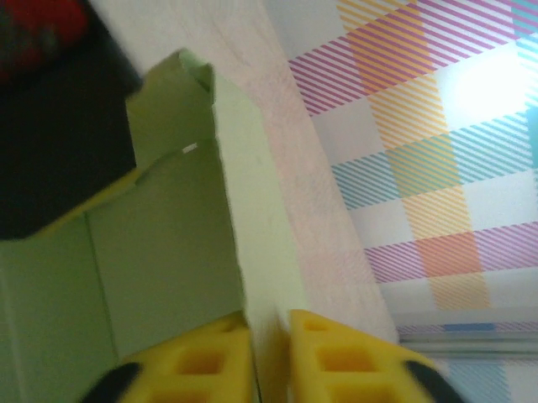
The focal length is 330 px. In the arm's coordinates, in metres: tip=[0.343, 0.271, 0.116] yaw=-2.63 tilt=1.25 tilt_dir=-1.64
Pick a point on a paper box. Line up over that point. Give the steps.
Paper box: pixel (176, 252)
Going straight down, the gripper lands at: (83, 339)
Error right in the picture ≈ 0.006 m
Error up in the picture ≈ 0.032 m
Picture right, in the arm's axes = (cos(yaw), sin(yaw)) = (cos(-2.63), sin(-2.63)) = (-0.872, -0.490)
Picture up, in the arm's axes = (-sin(yaw), cos(yaw)) = (0.490, -0.872)
Move = error right × picture right + error up × picture up = 0.006 × (-0.872, -0.490) + 0.032 × (0.490, -0.872) = (0.010, -0.031) m
Goal = tip + move = (0.343, 0.271) + (0.010, -0.031) = (0.353, 0.240) m
Distance to move = √(0.010² + (-0.031)²) = 0.033 m
Lined up already (within 0.02 m)? 0.033 ≥ 0.02, so no
